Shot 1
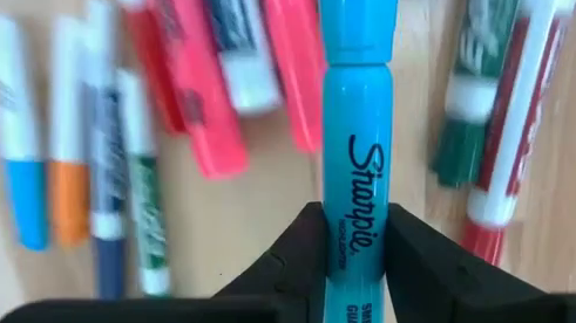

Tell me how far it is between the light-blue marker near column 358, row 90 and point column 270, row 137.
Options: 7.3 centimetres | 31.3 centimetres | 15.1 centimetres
7.3 centimetres
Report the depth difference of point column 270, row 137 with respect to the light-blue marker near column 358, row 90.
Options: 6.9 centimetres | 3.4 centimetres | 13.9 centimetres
6.9 centimetres
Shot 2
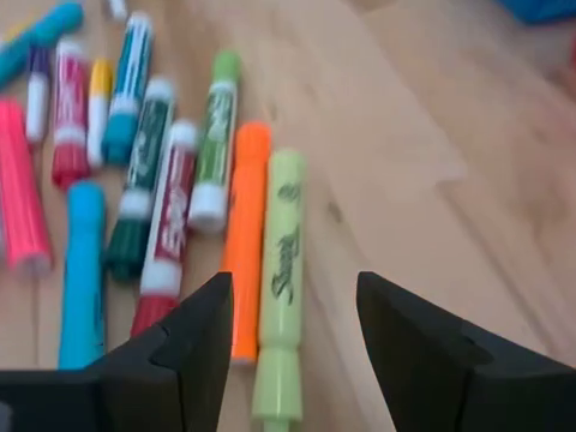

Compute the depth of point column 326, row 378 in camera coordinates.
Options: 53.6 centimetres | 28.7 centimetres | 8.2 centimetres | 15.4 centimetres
15.4 centimetres
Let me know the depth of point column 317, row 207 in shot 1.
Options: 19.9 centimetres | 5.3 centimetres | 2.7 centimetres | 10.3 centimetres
10.3 centimetres
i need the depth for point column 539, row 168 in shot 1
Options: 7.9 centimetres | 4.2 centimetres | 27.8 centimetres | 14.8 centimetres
14.8 centimetres
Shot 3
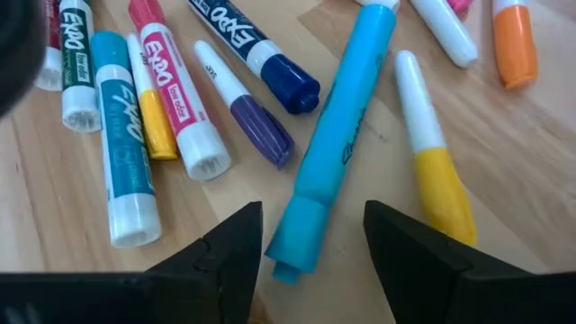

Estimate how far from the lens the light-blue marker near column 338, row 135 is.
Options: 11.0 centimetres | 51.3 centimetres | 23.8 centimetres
11.0 centimetres
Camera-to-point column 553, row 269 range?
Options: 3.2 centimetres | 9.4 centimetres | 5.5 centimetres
9.4 centimetres
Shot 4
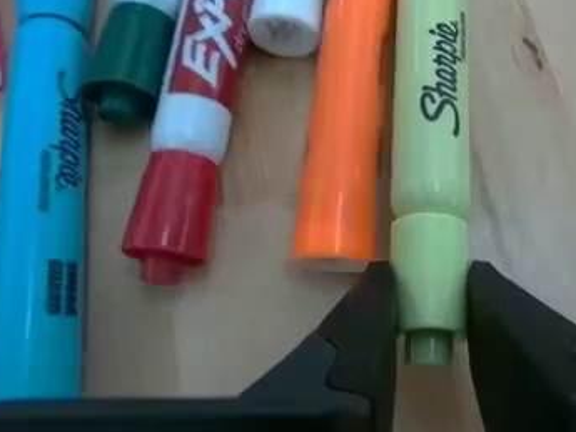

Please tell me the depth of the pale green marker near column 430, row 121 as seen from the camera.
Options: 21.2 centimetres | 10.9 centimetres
10.9 centimetres
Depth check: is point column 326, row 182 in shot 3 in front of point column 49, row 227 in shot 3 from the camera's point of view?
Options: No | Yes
Yes
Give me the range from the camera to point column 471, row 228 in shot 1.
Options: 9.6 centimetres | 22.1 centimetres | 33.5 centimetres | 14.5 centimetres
14.5 centimetres
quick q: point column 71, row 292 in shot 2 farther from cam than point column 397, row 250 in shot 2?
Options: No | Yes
No
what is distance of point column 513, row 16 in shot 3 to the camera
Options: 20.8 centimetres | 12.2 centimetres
12.2 centimetres
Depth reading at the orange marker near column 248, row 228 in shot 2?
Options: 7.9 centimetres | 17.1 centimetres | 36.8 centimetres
17.1 centimetres
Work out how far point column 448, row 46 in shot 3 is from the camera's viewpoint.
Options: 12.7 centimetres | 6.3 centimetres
12.7 centimetres
